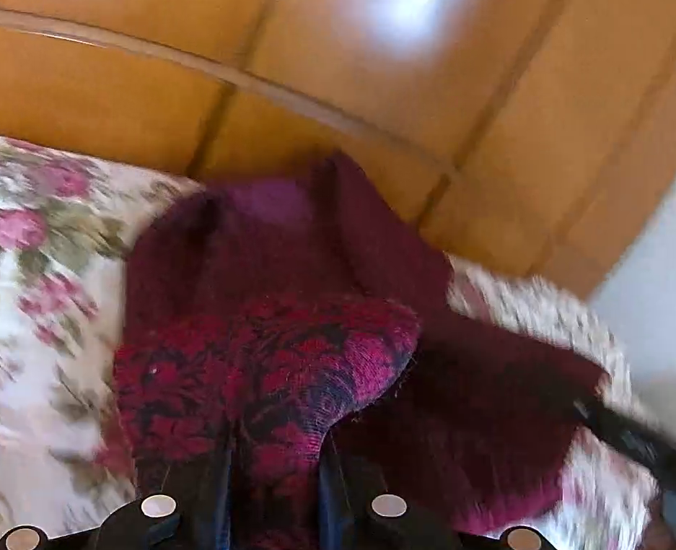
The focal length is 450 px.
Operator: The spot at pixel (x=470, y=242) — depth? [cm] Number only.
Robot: 83.8
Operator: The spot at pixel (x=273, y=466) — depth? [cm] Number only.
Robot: 10.1
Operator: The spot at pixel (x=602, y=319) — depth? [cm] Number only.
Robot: 116.5
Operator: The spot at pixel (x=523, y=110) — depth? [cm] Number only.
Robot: 66.8
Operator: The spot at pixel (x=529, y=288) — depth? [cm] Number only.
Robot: 87.9
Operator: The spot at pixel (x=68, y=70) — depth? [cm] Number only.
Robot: 40.0
